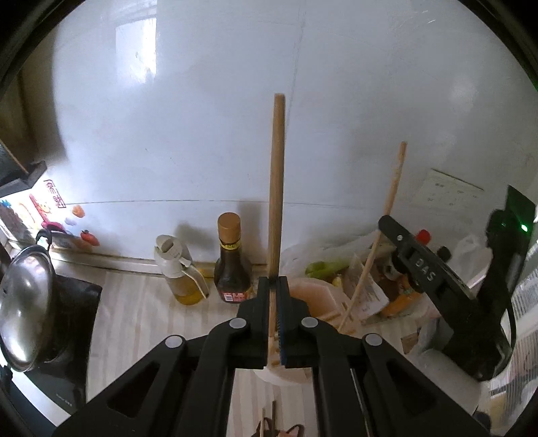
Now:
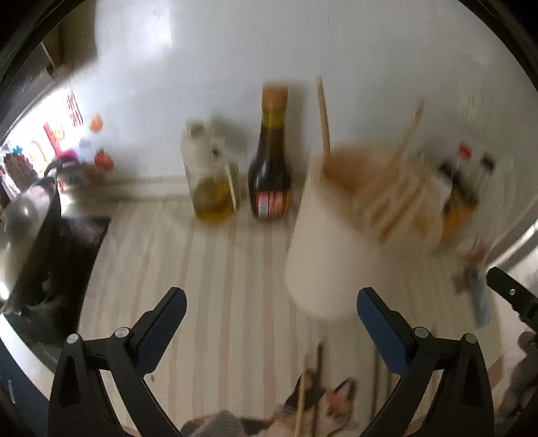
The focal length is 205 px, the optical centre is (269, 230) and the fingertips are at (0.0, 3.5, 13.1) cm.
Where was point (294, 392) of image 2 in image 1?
[256, 433]
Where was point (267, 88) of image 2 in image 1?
[222, 227]
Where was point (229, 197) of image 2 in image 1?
[199, 292]
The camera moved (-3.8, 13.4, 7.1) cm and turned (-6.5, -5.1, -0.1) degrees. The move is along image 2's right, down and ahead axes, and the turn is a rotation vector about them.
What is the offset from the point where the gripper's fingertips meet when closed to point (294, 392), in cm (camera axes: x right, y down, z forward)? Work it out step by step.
In image 1: (256, 433)
Lens distortion: too large to triangulate
Estimated depth ≈ 22.9 cm
Right of the camera ≈ 3.6 cm
Down from the camera ≈ 23.7 cm
Offset = (right, down, depth) − fingertips = (3.6, 23.7, 22.9) − (0.0, 3.5, 13.1) = (3.6, 20.2, 9.8) cm
Would closing now pinch that exact spot? no
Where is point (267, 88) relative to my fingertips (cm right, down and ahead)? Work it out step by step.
In image 1: (222, 227)
Lens distortion: too large to triangulate
Estimated depth ≈ 20.7 cm
Right of the camera ≈ -0.3 cm
Down from the camera ≈ -17.4 cm
Offset = (right, down, depth) − fingertips = (-0.3, -17.4, 20.7) − (0.0, 3.5, 13.1) = (-0.3, -20.9, 7.6) cm
Would closing now pinch that exact spot? no
